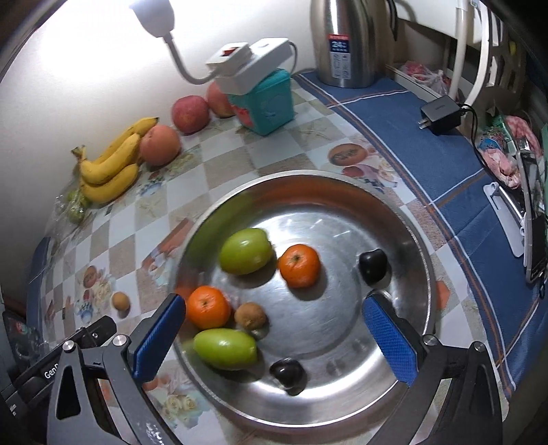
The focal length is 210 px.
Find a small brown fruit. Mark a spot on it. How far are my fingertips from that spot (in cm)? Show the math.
Where the fingertips would meet: at (274, 293), depth ≈ 12.9 cm
Small brown fruit: at (250, 315), depth ≈ 16.5 cm
Ahead = object depth − fingertip depth = 16.5 − 12.9 = 3.6 cm
Right of the fingertips ≈ -2.0 cm
Down from the fingertips ≈ 2.9 cm
Total distance = √(ahead² + right² + down²) = √(3.6² + (-2.0)² + 2.9²) = 5.0 cm
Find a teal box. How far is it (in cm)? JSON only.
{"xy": [264, 102], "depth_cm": 23.9}
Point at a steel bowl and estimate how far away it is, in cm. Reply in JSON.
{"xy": [405, 218], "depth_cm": 15.9}
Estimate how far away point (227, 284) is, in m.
0.204
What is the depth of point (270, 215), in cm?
22.2
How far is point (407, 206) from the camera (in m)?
0.196
